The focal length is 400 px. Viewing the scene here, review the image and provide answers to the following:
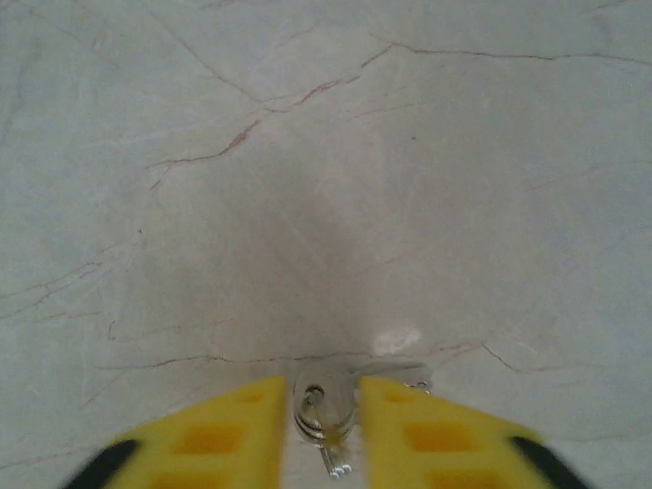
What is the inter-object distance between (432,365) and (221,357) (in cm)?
6.0

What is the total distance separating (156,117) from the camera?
0.311ft

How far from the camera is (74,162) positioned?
0.094 meters

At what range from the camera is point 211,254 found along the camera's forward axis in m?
0.102

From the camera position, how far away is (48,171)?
9.3 cm

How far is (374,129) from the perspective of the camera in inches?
4.07

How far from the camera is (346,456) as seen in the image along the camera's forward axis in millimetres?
113

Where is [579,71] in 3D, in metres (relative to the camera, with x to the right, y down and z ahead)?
(0.072, -0.048, 0.110)

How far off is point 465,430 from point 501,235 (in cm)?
6.4

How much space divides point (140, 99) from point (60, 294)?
51 millimetres

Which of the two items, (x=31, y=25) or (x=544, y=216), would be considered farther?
(x=544, y=216)

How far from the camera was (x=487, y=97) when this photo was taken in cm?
10.7

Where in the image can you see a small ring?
(328, 413)

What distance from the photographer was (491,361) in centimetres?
11.9

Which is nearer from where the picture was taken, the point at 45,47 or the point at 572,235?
the point at 45,47

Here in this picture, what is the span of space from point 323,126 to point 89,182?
0.191 ft

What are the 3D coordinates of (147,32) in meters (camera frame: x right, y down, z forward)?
(-0.040, -0.050, 0.092)
